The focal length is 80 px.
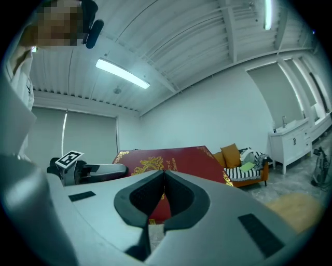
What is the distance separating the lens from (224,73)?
1458 mm

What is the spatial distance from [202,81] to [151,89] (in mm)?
1541

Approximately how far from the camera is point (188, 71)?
1684 mm

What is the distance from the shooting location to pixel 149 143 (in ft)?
9.514

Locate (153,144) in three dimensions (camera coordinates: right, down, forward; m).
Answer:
(-0.400, 0.471, 2.776)

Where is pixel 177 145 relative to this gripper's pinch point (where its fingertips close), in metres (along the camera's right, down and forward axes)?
(0.392, 0.337, 2.096)

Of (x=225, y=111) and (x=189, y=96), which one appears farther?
(x=189, y=96)

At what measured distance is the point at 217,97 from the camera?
1612mm

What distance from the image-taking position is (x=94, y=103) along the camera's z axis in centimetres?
193.1

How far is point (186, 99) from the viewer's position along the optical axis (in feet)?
7.022

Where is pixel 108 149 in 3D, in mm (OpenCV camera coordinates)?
(-1798, 593, 2195)

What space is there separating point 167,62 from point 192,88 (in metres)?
1.033

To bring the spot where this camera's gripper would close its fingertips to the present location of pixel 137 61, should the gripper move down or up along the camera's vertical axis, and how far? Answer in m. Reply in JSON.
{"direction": "up", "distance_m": 1.359}

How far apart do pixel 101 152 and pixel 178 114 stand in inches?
104.89

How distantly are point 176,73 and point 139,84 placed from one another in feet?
3.301

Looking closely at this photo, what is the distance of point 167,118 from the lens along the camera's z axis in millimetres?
2518

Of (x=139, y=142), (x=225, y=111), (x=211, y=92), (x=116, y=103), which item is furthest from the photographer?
(x=139, y=142)

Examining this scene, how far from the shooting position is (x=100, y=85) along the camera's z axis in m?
1.501

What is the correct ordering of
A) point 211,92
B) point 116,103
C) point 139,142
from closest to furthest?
point 211,92, point 116,103, point 139,142

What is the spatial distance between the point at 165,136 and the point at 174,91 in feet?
4.741

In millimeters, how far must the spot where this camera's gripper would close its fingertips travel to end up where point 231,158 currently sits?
1751

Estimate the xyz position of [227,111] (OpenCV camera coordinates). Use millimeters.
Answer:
(1461, -465, 1462)

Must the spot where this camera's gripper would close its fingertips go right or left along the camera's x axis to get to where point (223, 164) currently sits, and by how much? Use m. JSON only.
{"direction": "right", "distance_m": 1.180}

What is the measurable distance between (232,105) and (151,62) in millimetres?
2052

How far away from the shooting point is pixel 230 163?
3.821 feet

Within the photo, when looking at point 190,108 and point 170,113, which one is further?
point 170,113

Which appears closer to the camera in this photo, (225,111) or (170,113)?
(225,111)
